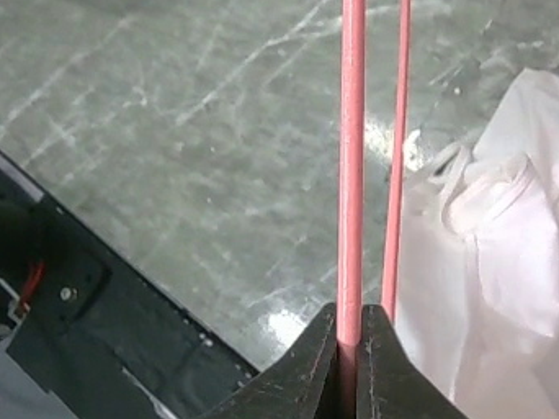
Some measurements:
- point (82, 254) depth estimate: 58.1 cm
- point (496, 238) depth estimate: 40.1 cm
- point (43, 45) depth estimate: 68.9 cm
